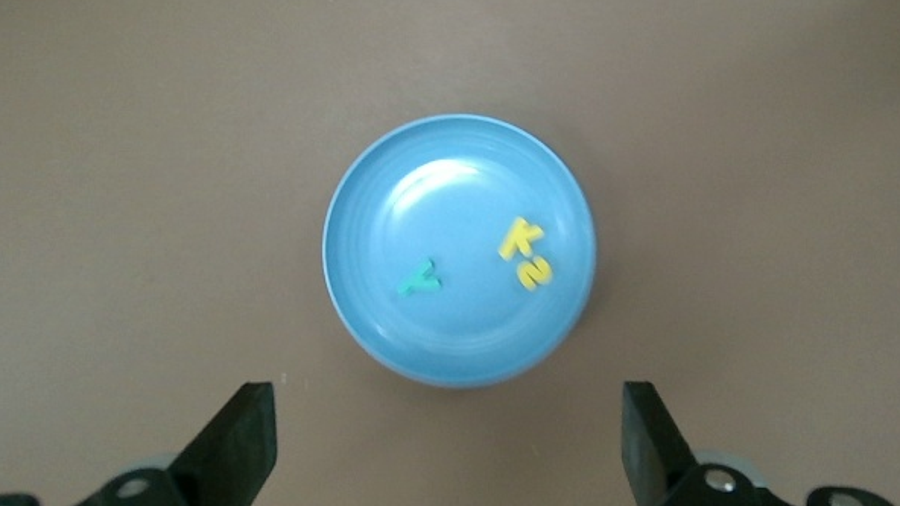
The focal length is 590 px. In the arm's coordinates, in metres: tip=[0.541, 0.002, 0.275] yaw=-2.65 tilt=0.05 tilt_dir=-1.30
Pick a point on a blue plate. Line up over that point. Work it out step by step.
Blue plate: pixel (458, 242)
Where the gripper would land: (471, 240)
Gap right in the image ~ -0.010 m
Gap up in the image ~ -0.002 m
Image right, in the arm's axes = (cos(yaw), sin(yaw)) = (cos(-2.65), sin(-2.65)) = (-0.882, -0.472)
Image up, in the arm's axes = (-sin(yaw), cos(yaw)) = (0.472, -0.882)
Move = gap right * image right + gap up * image up = -0.010 * (-0.882, -0.472) + (-0.002) * (0.472, -0.882) = (0.008, 0.006) m
Goal = tip + move = (0.541, 0.002) + (0.008, 0.006) = (0.549, 0.008) m
Length of the move = sqrt(0.008**2 + 0.006**2) = 0.010 m
Lined up before the move (within 0.02 m)? 0.010 < 0.02, so yes
